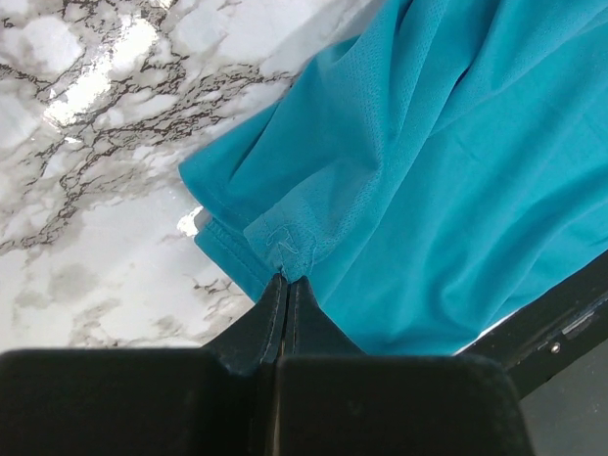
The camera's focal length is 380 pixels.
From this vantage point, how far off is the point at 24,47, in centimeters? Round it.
17 cm
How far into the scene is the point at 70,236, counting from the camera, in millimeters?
209 mm
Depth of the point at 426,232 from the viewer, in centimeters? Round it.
25 cm
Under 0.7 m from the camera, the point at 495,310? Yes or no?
yes
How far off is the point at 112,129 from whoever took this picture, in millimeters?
191 mm
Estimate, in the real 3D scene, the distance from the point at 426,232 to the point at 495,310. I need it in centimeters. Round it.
9 cm
